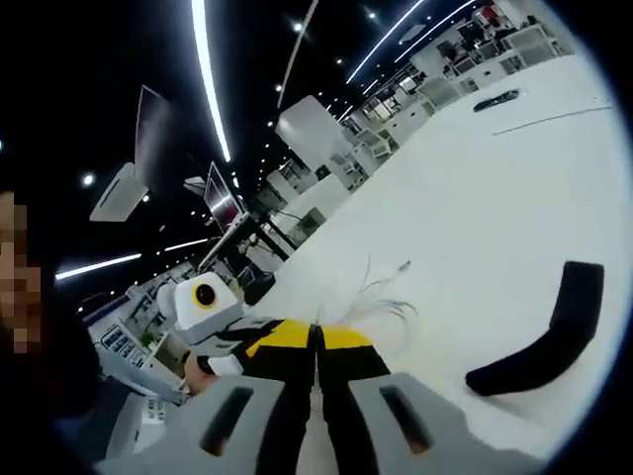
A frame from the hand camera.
Depth of the surface at x=324, y=207 from the viewer, in mm?
about 2055 millimeters
Depth of the desk located at x=465, y=188 from the viewer, in mm?
about 200 millimeters
Depth of the surface at x=196, y=325 from the viewer, in mm?
about 168 millimeters
Depth of the surface at x=432, y=325 from the viewer, in mm?
about 117 millimeters
Depth of the surface at x=365, y=239 from the viewer, in mm?
about 309 millimeters
Depth of the surface at x=376, y=140 from the viewer, in mm?
about 2863 millimeters
